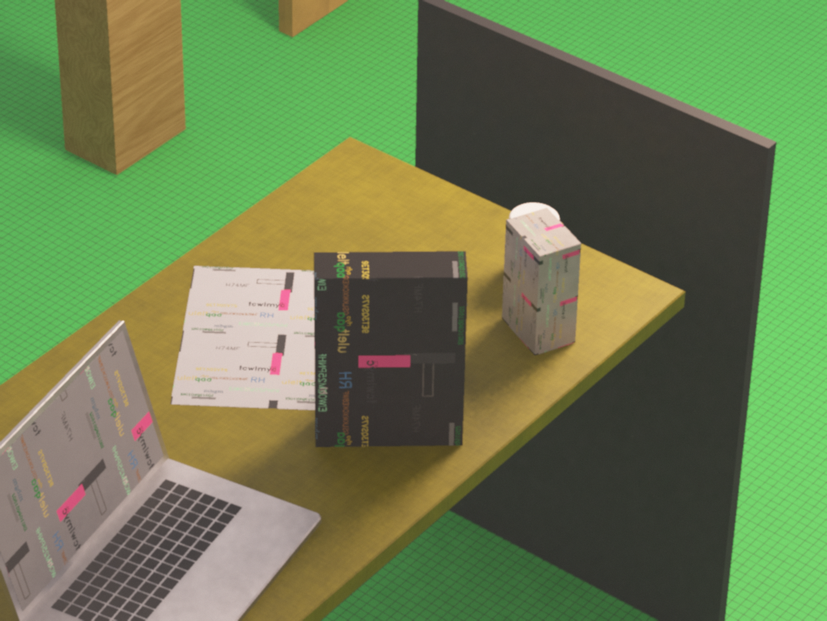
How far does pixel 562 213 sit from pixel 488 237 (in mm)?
273

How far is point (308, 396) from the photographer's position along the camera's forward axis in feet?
12.885

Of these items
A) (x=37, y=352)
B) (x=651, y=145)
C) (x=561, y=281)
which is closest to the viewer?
(x=561, y=281)

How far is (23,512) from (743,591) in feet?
5.327

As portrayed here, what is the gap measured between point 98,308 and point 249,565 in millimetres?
1794

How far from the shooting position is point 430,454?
384.1cm

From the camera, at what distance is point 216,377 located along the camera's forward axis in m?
3.956

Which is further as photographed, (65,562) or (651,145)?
(651,145)

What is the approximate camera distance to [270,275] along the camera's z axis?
413.1cm

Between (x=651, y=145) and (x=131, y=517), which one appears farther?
(x=651, y=145)

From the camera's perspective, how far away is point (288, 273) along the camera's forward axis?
4.134 metres

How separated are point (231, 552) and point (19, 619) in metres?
0.275

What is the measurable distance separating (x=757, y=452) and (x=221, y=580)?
1.679 m

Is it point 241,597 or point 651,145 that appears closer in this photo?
point 241,597

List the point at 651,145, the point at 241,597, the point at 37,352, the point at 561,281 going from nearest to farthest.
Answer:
the point at 241,597
the point at 561,281
the point at 651,145
the point at 37,352

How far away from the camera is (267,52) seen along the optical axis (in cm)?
604.4

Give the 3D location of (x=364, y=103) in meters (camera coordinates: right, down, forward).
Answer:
(-0.096, -0.405, 5.906)

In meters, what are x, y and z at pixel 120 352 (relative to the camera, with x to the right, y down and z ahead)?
(-0.361, 0.051, 3.705)

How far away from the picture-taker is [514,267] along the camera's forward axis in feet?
13.049

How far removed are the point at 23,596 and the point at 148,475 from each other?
0.274m

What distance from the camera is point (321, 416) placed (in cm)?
381.6

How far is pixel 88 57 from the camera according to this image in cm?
557.5

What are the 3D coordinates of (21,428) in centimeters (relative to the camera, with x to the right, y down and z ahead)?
(-46.3, 13.9, 354.7)
